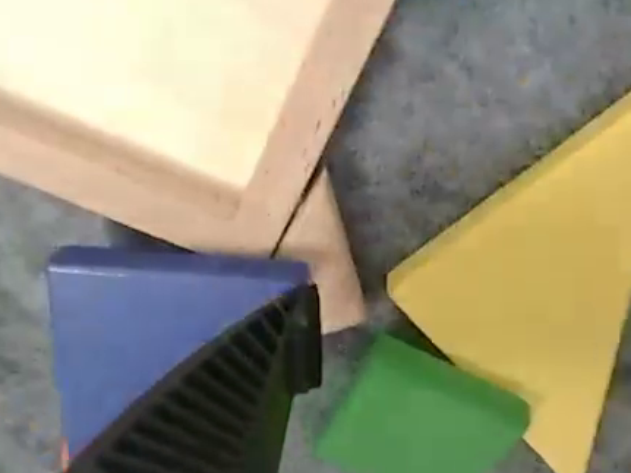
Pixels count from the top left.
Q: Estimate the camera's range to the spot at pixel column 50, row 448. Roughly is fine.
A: 16 cm
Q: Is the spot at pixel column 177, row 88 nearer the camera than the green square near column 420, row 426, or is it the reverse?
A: the spot at pixel column 177, row 88
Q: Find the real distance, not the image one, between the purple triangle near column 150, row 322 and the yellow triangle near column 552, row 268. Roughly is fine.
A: 8 cm
